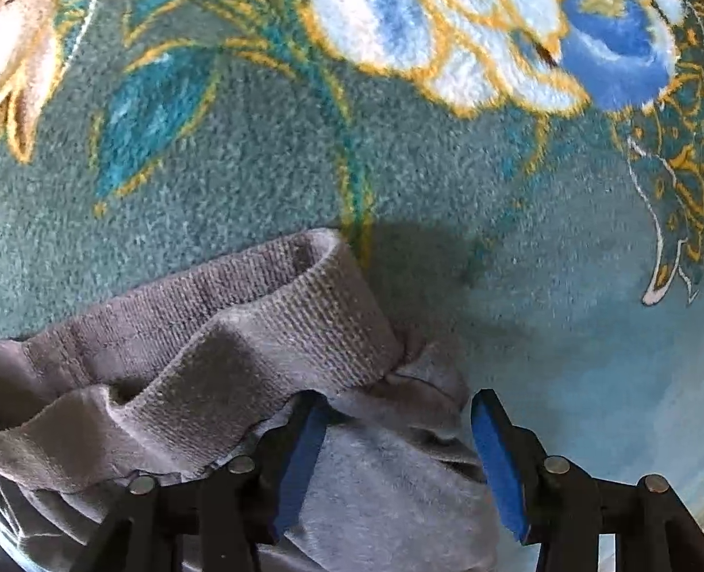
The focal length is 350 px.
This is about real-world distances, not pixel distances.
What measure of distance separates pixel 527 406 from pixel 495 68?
0.511 ft

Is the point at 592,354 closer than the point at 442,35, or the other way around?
the point at 442,35

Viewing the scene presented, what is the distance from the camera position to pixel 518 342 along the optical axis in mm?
142

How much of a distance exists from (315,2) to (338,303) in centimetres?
10.0

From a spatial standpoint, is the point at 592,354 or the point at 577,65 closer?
the point at 577,65

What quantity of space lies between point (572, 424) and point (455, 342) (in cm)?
11.1

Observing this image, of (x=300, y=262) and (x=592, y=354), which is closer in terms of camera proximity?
(x=300, y=262)

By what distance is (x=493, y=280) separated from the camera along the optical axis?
0.428ft

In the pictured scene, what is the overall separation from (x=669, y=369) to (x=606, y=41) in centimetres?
21.8

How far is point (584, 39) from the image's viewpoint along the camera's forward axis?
95mm

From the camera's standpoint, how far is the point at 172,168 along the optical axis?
105 mm

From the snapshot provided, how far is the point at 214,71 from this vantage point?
0.10 meters

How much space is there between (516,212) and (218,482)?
13.0 cm

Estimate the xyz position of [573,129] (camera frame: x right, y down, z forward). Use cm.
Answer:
(8.5, -6.4, 11.0)

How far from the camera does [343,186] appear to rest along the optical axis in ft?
0.37

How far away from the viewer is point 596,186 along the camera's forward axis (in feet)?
0.39

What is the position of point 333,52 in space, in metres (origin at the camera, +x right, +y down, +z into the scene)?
(-0.008, -0.075, 0.096)

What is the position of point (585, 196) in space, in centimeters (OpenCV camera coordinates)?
(9.6, -3.9, 12.2)

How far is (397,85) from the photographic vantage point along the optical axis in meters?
0.10

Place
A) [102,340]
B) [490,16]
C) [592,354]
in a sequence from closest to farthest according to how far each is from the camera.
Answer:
1. [490,16]
2. [102,340]
3. [592,354]

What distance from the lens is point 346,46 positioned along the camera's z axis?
0.10 m

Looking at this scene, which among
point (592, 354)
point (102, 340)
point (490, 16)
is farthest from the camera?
point (592, 354)

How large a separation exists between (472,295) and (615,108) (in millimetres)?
107
